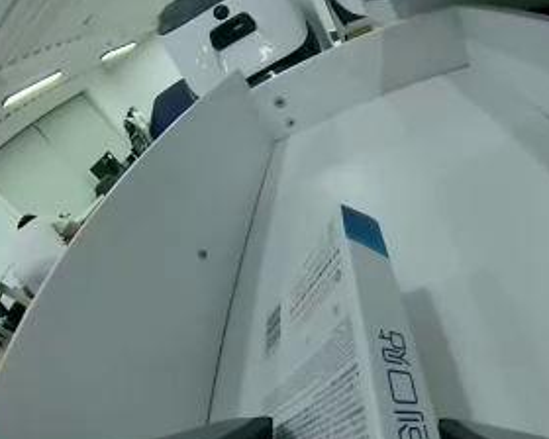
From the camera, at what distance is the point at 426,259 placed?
0.15m

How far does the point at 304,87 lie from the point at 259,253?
0.813ft

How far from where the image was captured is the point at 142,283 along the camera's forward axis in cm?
16.2

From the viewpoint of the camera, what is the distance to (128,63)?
17.849ft

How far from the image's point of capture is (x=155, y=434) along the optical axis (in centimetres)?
12.4

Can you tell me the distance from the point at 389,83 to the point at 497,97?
0.15 meters

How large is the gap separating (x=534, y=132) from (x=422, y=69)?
20.8cm

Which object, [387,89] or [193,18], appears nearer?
[387,89]

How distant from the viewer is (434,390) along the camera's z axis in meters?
0.10

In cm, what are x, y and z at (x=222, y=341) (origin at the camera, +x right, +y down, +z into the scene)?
(-3.8, 8.2, 19.4)

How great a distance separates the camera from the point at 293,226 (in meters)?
0.25

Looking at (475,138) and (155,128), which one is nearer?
(475,138)

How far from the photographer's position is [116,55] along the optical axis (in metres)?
5.35

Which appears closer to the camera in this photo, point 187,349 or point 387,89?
point 187,349

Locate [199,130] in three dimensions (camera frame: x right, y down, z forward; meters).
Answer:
(-0.068, -0.079, 0.271)

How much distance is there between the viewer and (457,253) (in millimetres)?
139

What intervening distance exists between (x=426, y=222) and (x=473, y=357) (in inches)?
3.67

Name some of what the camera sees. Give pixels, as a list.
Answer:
- slim white box (349, 347)
